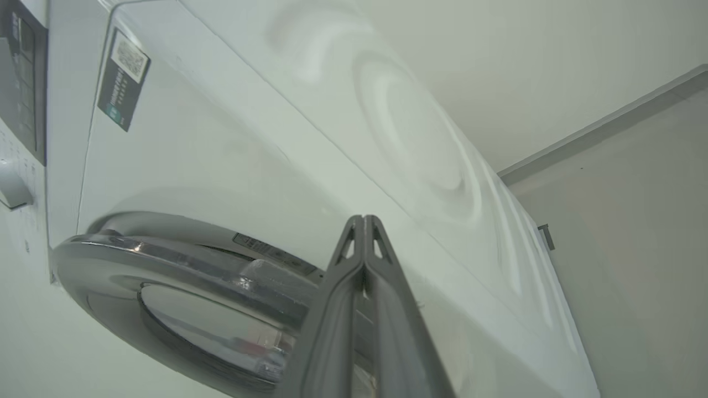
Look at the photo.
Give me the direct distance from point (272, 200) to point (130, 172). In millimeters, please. 112 millimetres
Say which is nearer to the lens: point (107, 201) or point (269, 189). point (269, 189)
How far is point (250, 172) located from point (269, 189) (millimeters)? 16 millimetres
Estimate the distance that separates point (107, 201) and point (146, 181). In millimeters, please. 63 millimetres
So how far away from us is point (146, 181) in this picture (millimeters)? 200 millimetres
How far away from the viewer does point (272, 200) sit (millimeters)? 188 millimetres
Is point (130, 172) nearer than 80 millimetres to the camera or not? no
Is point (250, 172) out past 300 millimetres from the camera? no
